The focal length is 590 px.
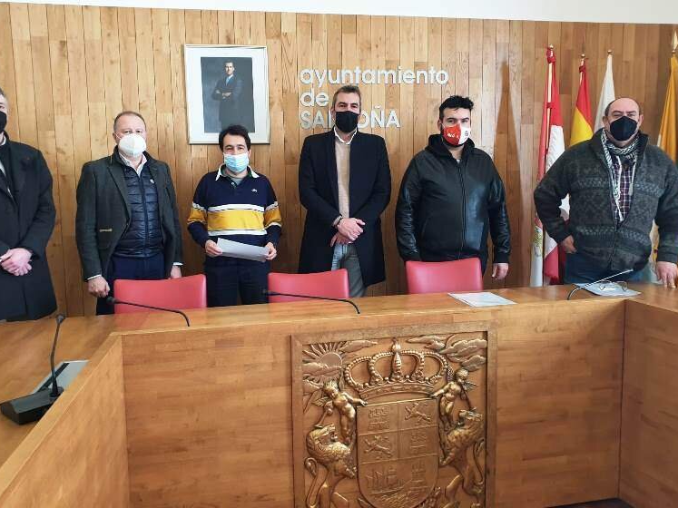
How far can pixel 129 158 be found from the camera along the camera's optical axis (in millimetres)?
2918

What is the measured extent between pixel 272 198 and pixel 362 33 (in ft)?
4.44

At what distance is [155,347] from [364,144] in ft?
6.24

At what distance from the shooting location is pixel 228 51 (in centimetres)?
363

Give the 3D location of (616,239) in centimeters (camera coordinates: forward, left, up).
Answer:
(275, -128, 6)

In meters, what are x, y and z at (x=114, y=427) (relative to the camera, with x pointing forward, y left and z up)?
(1.63, 0.62, -0.48)

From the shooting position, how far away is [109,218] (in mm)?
2881

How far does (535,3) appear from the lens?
4.03 meters

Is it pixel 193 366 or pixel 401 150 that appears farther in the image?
pixel 401 150

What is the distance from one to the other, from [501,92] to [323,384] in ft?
9.43

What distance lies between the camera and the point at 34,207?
8.87 feet

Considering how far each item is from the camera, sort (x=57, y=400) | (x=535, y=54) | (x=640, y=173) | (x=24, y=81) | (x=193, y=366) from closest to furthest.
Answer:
(x=57, y=400) < (x=193, y=366) < (x=640, y=173) < (x=24, y=81) < (x=535, y=54)

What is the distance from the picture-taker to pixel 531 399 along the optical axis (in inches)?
81.8

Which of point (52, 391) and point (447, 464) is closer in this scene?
point (52, 391)

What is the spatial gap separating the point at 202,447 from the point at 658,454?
1.50 metres

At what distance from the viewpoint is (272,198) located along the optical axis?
324 centimetres

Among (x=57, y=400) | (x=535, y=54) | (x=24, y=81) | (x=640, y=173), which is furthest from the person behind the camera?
(x=535, y=54)

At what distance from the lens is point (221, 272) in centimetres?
307

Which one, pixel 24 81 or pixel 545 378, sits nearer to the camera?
pixel 545 378

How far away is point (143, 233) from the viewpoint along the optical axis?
9.58 ft

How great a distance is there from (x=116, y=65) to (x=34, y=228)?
1.31 metres

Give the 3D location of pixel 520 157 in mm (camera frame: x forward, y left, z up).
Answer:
(4140, -1262, 673)

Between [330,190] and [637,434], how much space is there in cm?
191
